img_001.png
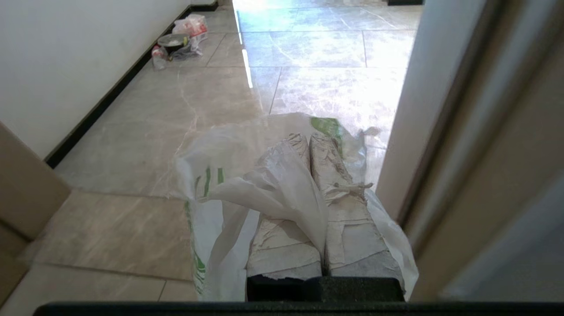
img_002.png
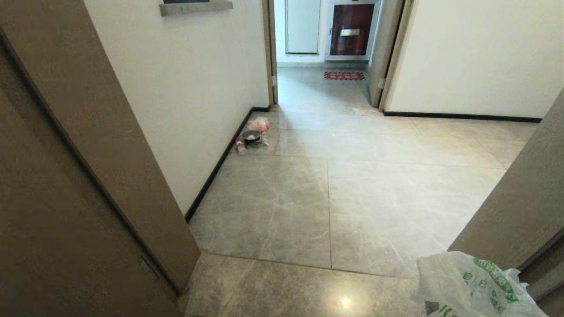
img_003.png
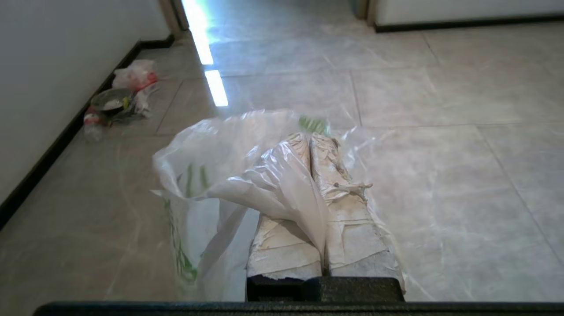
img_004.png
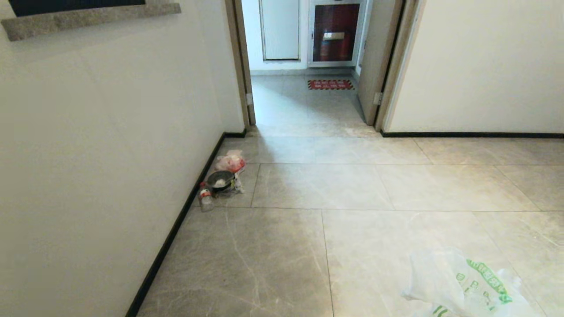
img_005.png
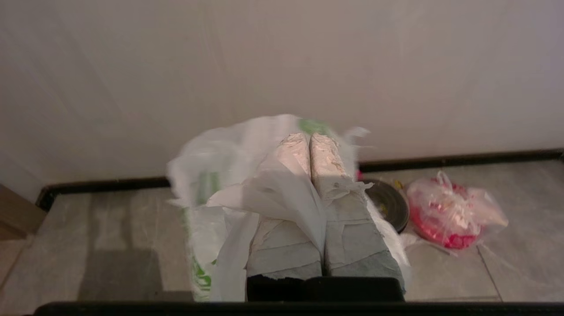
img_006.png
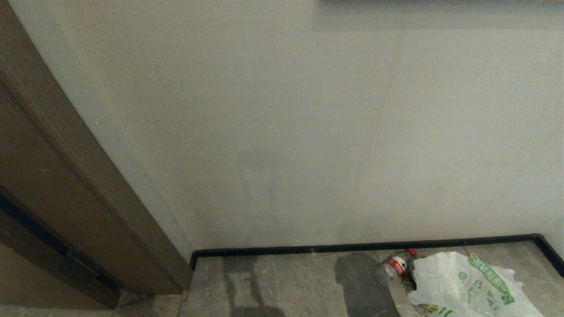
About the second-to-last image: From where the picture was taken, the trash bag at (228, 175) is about 27.1 cm away.
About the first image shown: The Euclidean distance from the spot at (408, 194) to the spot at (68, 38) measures 134.3 cm.
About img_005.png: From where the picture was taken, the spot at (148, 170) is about 84.8 cm away.
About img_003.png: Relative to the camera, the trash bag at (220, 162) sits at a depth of 22.4 cm.
